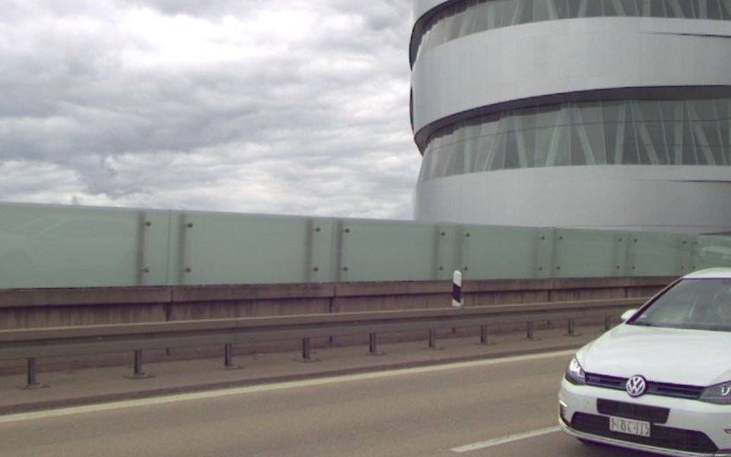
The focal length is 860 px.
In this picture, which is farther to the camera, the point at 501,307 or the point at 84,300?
the point at 501,307

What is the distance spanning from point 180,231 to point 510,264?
24.6ft

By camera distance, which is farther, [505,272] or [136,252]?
[505,272]

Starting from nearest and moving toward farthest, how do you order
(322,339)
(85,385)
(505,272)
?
1. (85,385)
2. (322,339)
3. (505,272)

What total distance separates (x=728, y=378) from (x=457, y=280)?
804 centimetres

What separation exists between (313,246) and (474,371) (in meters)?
3.50

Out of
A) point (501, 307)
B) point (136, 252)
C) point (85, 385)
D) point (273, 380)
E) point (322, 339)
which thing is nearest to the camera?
point (85, 385)

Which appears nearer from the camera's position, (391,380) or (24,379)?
(24,379)

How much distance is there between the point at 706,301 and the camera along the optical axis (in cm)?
843

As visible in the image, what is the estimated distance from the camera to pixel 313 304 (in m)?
13.4

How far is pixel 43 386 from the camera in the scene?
28.9ft

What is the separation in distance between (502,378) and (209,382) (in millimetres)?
3561

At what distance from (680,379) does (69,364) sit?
7411 millimetres

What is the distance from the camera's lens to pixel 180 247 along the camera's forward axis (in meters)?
11.7

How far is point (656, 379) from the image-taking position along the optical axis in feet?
20.4

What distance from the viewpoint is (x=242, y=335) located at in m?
10.8

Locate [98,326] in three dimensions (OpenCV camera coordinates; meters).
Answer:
(-2.98, 1.05, 9.43)

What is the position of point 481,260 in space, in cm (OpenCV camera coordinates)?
(213, 58, 1631)

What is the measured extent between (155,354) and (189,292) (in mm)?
940

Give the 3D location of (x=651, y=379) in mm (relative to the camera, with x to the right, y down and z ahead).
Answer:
(2014, 1028, 6240)

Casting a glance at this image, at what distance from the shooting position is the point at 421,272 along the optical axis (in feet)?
50.0

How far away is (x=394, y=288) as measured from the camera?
14.5 metres

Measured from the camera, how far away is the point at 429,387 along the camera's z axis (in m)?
9.72
